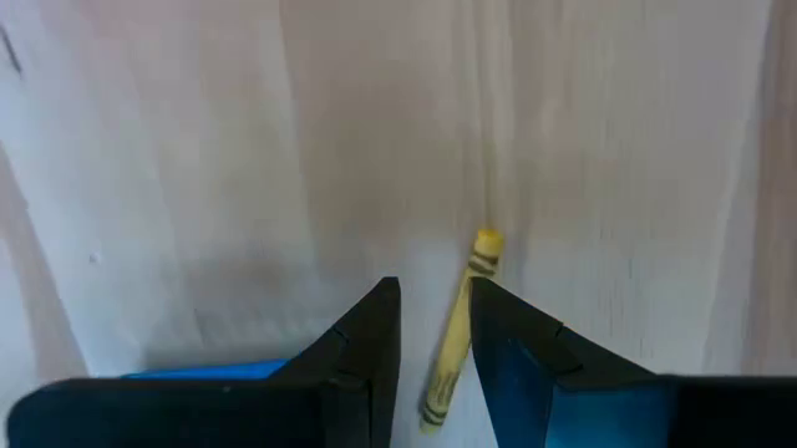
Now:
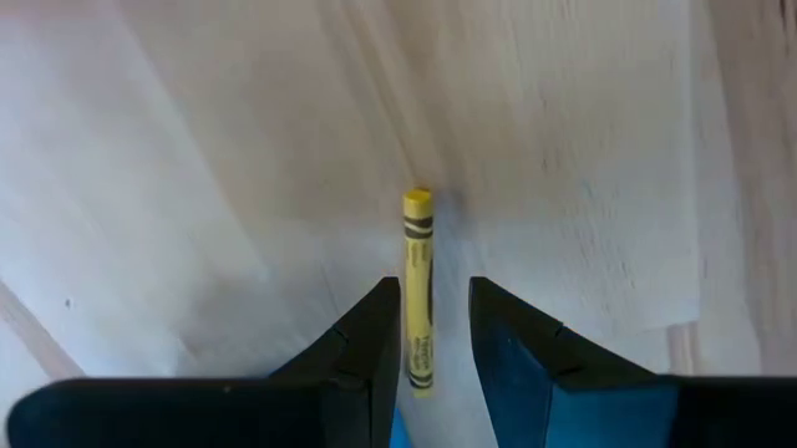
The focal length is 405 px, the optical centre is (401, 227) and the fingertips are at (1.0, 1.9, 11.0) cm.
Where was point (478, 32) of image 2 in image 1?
[580, 105]
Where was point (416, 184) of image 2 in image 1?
[488, 223]
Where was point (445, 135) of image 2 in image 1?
[526, 185]
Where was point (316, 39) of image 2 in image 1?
[444, 77]
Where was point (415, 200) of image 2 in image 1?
[488, 238]
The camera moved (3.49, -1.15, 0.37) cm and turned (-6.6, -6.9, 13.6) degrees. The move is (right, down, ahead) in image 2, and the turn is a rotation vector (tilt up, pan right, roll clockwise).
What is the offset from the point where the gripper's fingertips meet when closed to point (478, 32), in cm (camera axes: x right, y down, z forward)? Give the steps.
Same point in image 1: (580, 105)
Lens distortion: small
Without the rotation = (580, 105) rotated by (6.6, 6.9, -13.6) degrees = (608, -7)
Disparity in x = 608 - 478 = 130 px
Pixels from centre = 608 - 401 = 207 px
Depth = (focal length * move right - pixels from centre * move ahead) / disparity = (405 * 3.49 - 207 * 0.37) / 130 = (1413.45 - 76.59) / 130 = 1336.86 / 130 = 10.3 cm
Right of the camera = (x - centre x) * depth / focal length = (478 - 401) * 10.3 / 405 = 2.0 cm
Down from the camera = (y - centre y) * depth / focal length = (32 - 227) * 10.3 / 405 = -5.0 cm
From the fingertips = (right, down, depth) - fingertips = (2.0, -5.0, 10.3) - (1.0, 1.9, 11.0) = (1.0, -6.9, -0.7) cm
If I closed now, would that point be between the fingertips? no
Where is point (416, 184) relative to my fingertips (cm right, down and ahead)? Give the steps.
Same point in image 1: (488, 223)
Lens distortion: small
Without the rotation = (488, 223) rotated by (6.6, 6.9, -13.6) degrees = (532, 148)
Disparity in x = 532 - 416 = 116 px
Pixels from centre = 532 - 401 = 131 px
Depth = (focal length * move right - pixels from centre * move ahead) / disparity = (405 * 3.49 - 131 * 0.37) / 116 = (1413.45 - 48.47) / 116 = 1364.98 / 116 = 11.8 cm
Right of the camera = (x - centre x) * depth / focal length = (416 - 401) * 11.8 / 405 = 0.4 cm
Down from the camera = (y - centre y) * depth / focal length = (184 - 227) * 11.8 / 405 = -1.3 cm
From the fingertips = (right, down, depth) - fingertips = (0.4, -1.3, 11.8) - (1.0, 1.9, 11.0) = (-0.6, -3.2, 0.8) cm
If I closed now, would that point be between the fingertips? no
